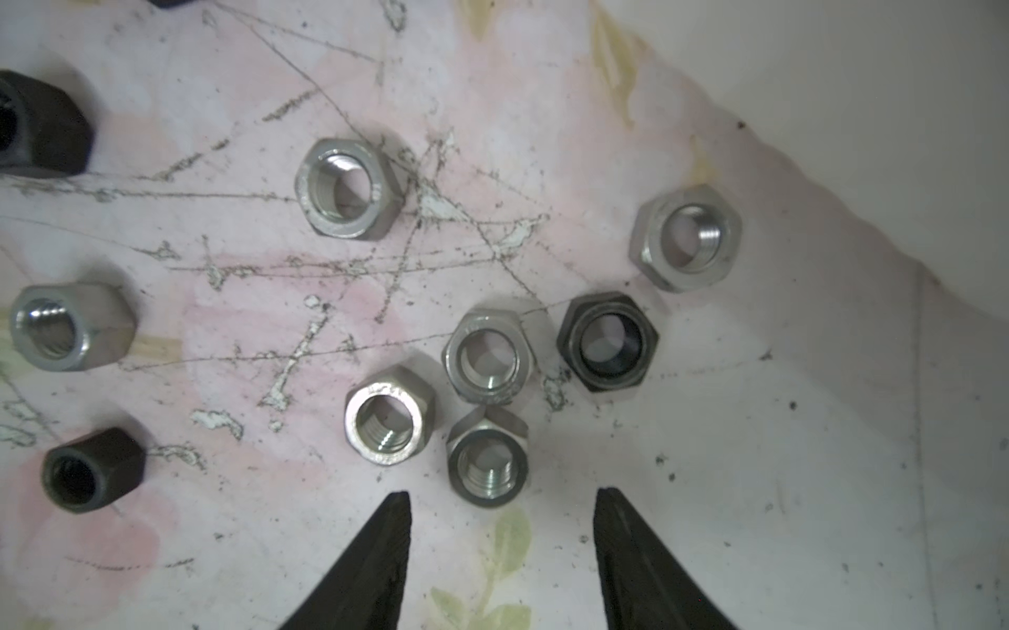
[request] Edge to edge, how wide is the black nut located at (618, 373)? [centimeters]
[reply] 2.3 centimetres.
